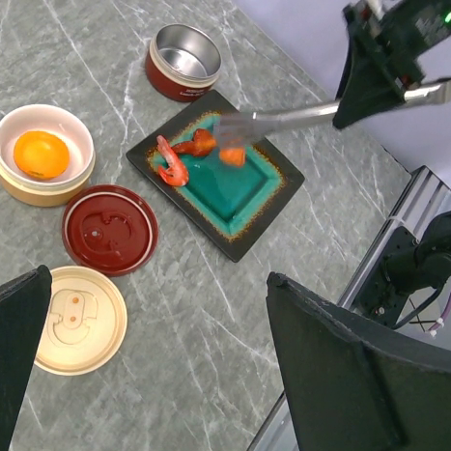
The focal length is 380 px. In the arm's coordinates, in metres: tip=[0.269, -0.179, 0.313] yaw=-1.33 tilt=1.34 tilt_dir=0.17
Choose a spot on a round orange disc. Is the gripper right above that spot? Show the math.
Round orange disc: at (42, 153)
Where the gripper would land: (79, 363)
Offset right in the picture ≈ -0.075 m
Offset up in the picture ≈ 0.224 m
Picture right, in the arm's axes = (cos(yaw), sin(yaw)) = (cos(-1.33), sin(-1.33)) = (0.238, -0.971)
Picture up, in the arm's axes = (-sin(yaw), cos(yaw)) = (0.971, 0.238)
Move = offset right * picture right + offset up * picture up = -0.075 * (0.238, -0.971) + 0.224 * (0.971, 0.238) = (0.200, 0.126) m
Goal = tip + move = (0.269, -0.179) + (0.200, 0.126) = (0.469, -0.053) m
Distance to move = sqrt(0.200^2 + 0.126^2) = 0.236 m
Lined up (within 0.02 m)? 0.236 >= 0.02, so no
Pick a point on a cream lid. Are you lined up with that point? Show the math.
Cream lid: at (79, 319)
Where the gripper would land: (79, 363)
Offset right in the picture ≈ -0.005 m
Offset up in the picture ≈ 0.047 m
Picture right, in the arm's axes = (cos(yaw), sin(yaw)) = (cos(-1.33), sin(-1.33)) = (0.238, -0.971)
Picture up, in the arm's axes = (-sin(yaw), cos(yaw)) = (0.971, 0.238)
Move = offset right * picture right + offset up * picture up = -0.005 * (0.238, -0.971) + 0.047 * (0.971, 0.238) = (0.044, 0.016) m
Goal = tip + move = (0.269, -0.179) + (0.044, 0.016) = (0.313, -0.163) m
Distance to move = sqrt(0.044^2 + 0.016^2) = 0.047 m
Lined up (within 0.02 m)? 0.047 >= 0.02, so no
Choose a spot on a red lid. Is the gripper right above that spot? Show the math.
Red lid: at (109, 228)
Where the gripper would land: (79, 363)
Offset right in the picture ≈ 0.018 m
Offset up in the picture ≈ 0.161 m
Picture right, in the arm's axes = (cos(yaw), sin(yaw)) = (cos(-1.33), sin(-1.33)) = (0.238, -0.971)
Picture up, in the arm's axes = (-sin(yaw), cos(yaw)) = (0.971, 0.238)
Move = offset right * picture right + offset up * picture up = 0.018 * (0.238, -0.971) + 0.161 * (0.971, 0.238) = (0.161, 0.021) m
Goal = tip + move = (0.269, -0.179) + (0.161, 0.021) = (0.430, -0.158) m
Distance to move = sqrt(0.161^2 + 0.021^2) = 0.162 m
Lined up (within 0.02 m)? 0.162 >= 0.02, so no
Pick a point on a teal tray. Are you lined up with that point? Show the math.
Teal tray: at (247, 198)
Where the gripper would land: (79, 363)
Offset right in the picture ≈ 0.213 m
Offset up in the picture ≈ 0.242 m
Picture right, in the arm's axes = (cos(yaw), sin(yaw)) = (cos(-1.33), sin(-1.33)) = (0.238, -0.971)
Picture up, in the arm's axes = (-sin(yaw), cos(yaw)) = (0.971, 0.238)
Move = offset right * picture right + offset up * picture up = 0.213 * (0.238, -0.971) + 0.242 * (0.971, 0.238) = (0.286, -0.149) m
Goal = tip + move = (0.269, -0.179) + (0.286, -0.149) = (0.555, -0.328) m
Distance to move = sqrt(0.286^2 + (-0.149)^2) = 0.322 m
Lined up (within 0.02 m)? 0.322 >= 0.02, so no
